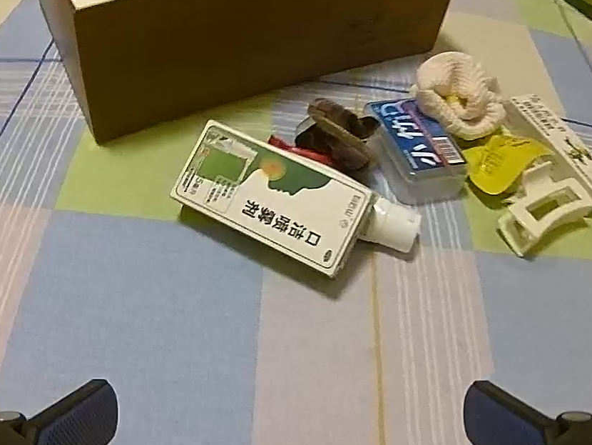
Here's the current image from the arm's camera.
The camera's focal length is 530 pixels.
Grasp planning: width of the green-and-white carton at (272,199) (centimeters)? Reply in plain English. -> Width-wise, the green-and-white carton at (272,199) comes in at 5.8 cm.
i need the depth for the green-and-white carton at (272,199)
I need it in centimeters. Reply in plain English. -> From the viewpoint of this photo, the green-and-white carton at (272,199) is 31.4 cm away.
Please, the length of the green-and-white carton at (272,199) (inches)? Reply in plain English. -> Measured end to end, the green-and-white carton at (272,199) is approximately 4.6 in.
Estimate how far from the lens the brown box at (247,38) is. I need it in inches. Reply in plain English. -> The range from the camera to the brown box at (247,38) is 14.6 in.
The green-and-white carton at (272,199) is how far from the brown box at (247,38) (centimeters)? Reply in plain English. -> From the brown box at (247,38) to the green-and-white carton at (272,199) it is 14.1 cm.
